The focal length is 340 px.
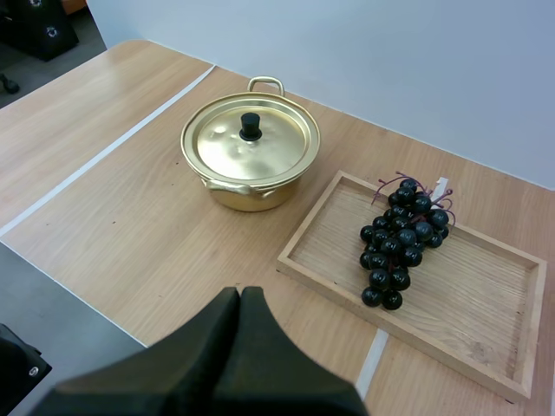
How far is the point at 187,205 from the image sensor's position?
0.440 metres

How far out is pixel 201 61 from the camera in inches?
25.45

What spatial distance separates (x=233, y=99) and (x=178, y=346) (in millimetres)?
426

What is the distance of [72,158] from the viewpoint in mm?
486

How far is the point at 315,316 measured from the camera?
0.356 meters

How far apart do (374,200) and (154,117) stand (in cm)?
37.0

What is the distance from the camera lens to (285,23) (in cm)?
50.4

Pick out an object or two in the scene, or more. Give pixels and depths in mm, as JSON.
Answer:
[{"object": "tray", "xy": [486, 347], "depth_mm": 332}, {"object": "pot", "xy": [250, 156], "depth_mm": 391}]

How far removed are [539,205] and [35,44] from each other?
8.128 ft

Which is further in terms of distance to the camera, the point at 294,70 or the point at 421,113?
the point at 294,70

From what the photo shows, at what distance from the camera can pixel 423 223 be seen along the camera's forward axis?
0.364 m

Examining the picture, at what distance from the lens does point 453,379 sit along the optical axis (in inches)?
12.66

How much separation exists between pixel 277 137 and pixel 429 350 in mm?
285

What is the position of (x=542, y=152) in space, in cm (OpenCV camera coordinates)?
(34.9, -7.9, 44.1)

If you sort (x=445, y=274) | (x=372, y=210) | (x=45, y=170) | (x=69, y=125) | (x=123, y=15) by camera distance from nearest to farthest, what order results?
(x=445, y=274), (x=372, y=210), (x=45, y=170), (x=69, y=125), (x=123, y=15)

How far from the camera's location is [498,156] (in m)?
0.477

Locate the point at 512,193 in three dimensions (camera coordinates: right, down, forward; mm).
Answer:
(326, -25, 465)

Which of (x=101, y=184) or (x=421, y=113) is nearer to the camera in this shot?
(x=101, y=184)
